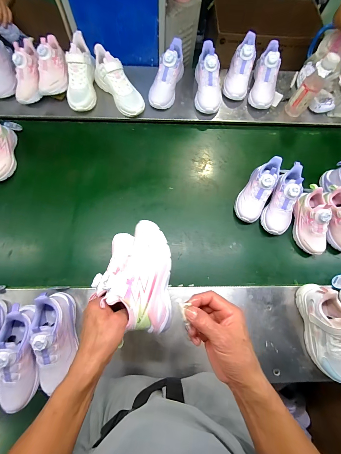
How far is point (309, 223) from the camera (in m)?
0.61
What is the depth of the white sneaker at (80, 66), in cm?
71.0
